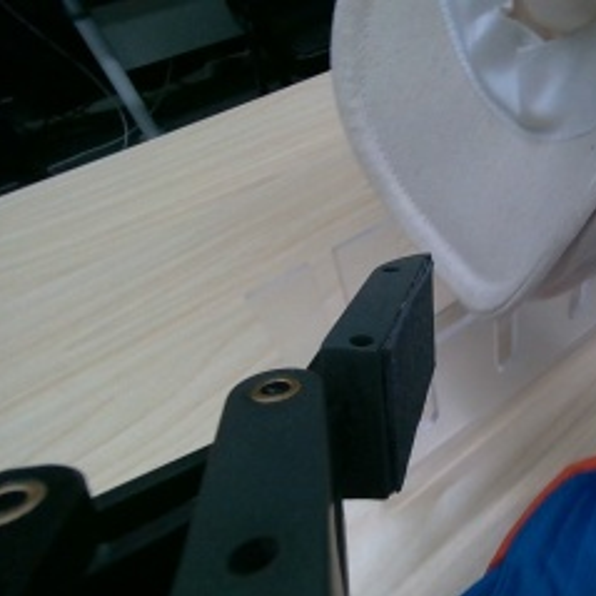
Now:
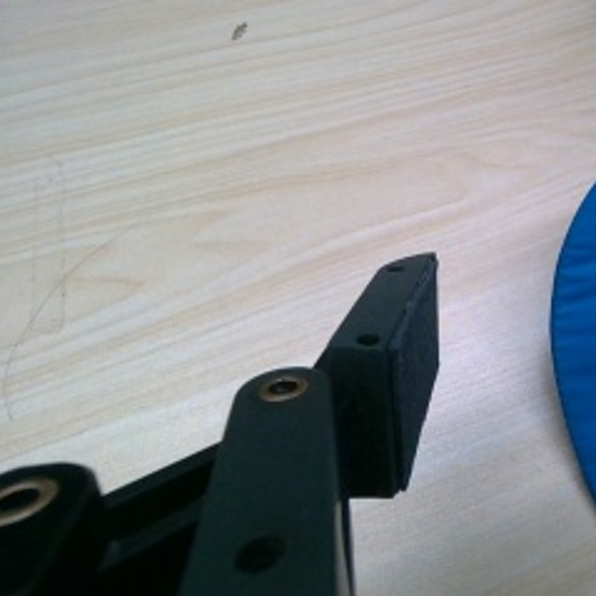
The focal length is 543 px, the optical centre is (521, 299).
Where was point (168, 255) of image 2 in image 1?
out of view
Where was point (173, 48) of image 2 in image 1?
out of view
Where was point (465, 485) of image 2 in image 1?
out of view
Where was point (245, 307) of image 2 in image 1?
out of view
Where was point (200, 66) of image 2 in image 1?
out of view
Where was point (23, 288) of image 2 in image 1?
out of view
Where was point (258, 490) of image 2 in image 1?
on the gripper
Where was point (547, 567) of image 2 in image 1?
out of view
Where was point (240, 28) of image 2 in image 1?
out of view
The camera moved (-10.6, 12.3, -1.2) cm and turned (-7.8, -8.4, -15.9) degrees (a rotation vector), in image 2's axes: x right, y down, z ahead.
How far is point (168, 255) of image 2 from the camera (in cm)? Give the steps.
In image 1: out of view, so can't triangulate
Estimated depth: about 18.6 cm
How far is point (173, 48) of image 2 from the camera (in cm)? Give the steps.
In image 1: out of view, so can't triangulate
Estimated depth: about 25.6 cm
